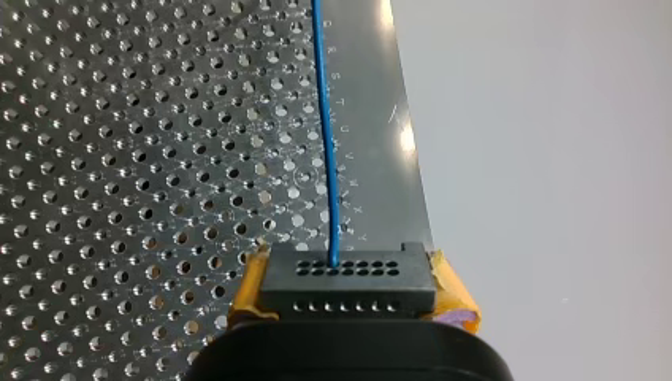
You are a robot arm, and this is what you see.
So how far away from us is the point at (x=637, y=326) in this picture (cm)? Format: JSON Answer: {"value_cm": 37.1}
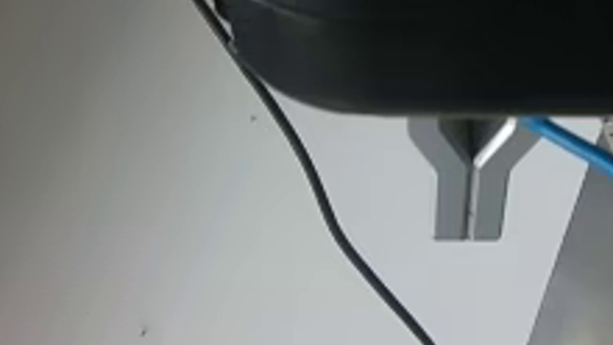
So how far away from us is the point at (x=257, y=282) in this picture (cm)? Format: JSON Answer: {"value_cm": 133.7}
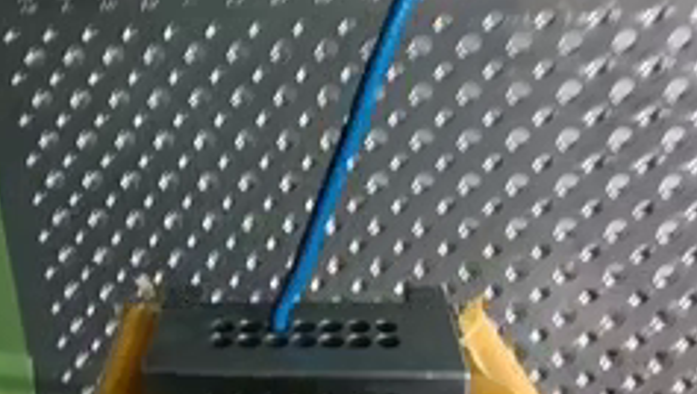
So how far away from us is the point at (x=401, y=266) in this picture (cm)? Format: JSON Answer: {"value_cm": 40.5}
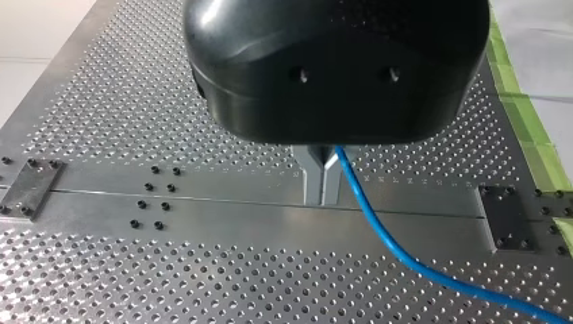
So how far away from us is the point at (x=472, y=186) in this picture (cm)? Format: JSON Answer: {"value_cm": 56.9}
